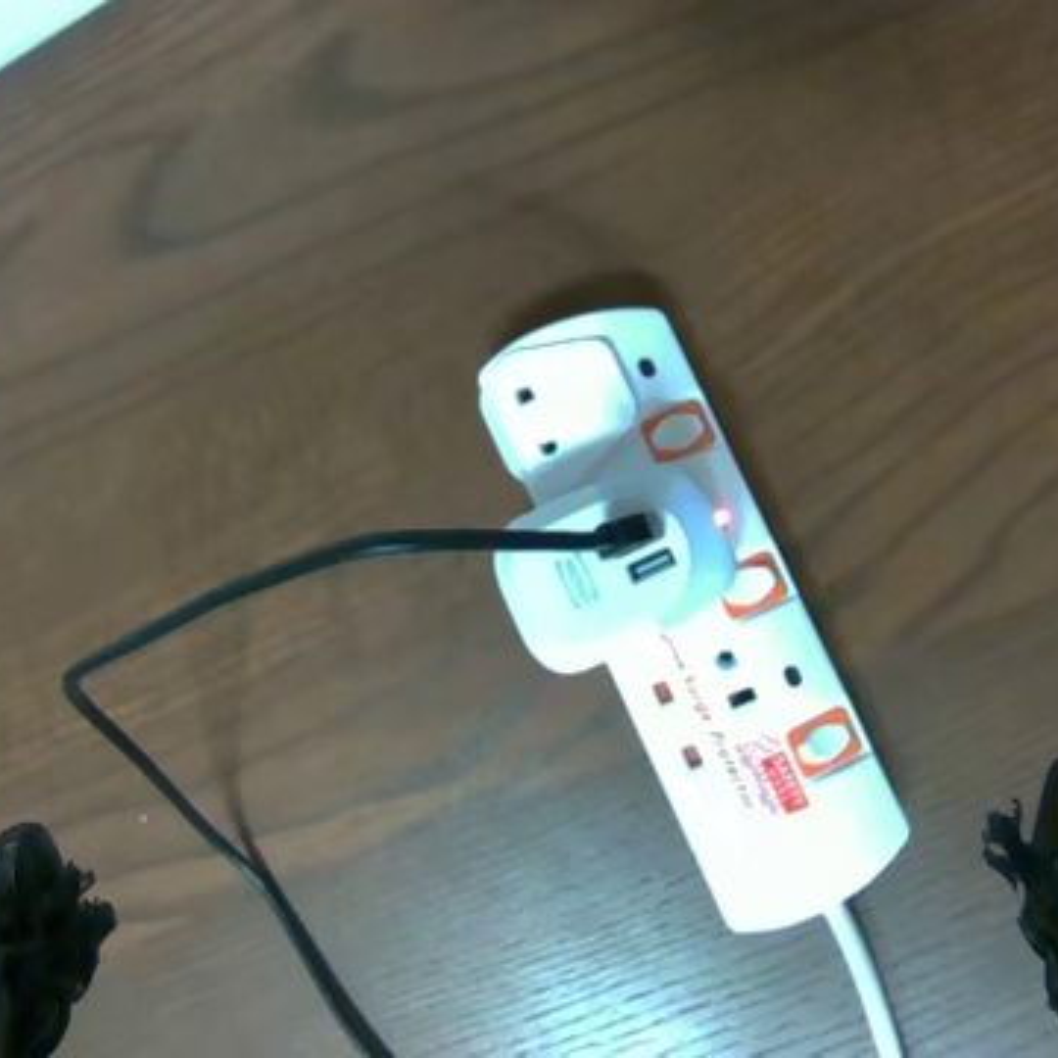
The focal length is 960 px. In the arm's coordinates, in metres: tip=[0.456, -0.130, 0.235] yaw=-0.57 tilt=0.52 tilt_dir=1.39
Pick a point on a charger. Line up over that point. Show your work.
Charger: pixel (595, 592)
Spot straight below the gripper: (663, 669)
Gap right in the picture ≈ -0.018 m
Gap up in the picture ≈ 0.026 m
Picture right, in the arm's axes = (cos(yaw), sin(yaw)) = (cos(-0.57), sin(-0.57)) = (0.842, -0.540)
Picture up, in the arm's axes = (-sin(yaw), cos(yaw)) = (0.540, 0.842)
Move = gap right × picture right + gap up × picture up = -0.018 × (0.842, -0.540) + 0.026 × (0.540, 0.842) = (-0.001, 0.032) m
Target = tip + move = (0.456, -0.130) + (-0.001, 0.032) = (0.455, -0.098) m
Length of the move = √((-0.001)² + 0.032²) = 0.032 m
Lined up before the move (within 0.02 m)? 0.032 ≥ 0.02, so no
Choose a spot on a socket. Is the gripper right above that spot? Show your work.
Socket: pixel (686, 636)
Spot straight below the gripper: (663, 669)
Gap right in the picture ≈ 0.007 m
Gap up in the picture ≈ 0.011 m
Picture right, in the arm's axes = (cos(yaw), sin(yaw)) = (cos(-0.57), sin(-0.57)) = (0.842, -0.540)
Picture up, in the arm's axes = (-sin(yaw), cos(yaw)) = (0.540, 0.842)
Move = gap right × picture right + gap up × picture up = 0.007 × (0.842, -0.540) + 0.011 × (0.540, 0.842) = (0.012, 0.005) m
Target = tip + move = (0.456, -0.130) + (0.012, 0.005) = (0.468, -0.125) m
Length of the move = √(0.012² + 0.005²) = 0.013 m
Lined up (within 0.02 m)? 0.013 < 0.02, so yes
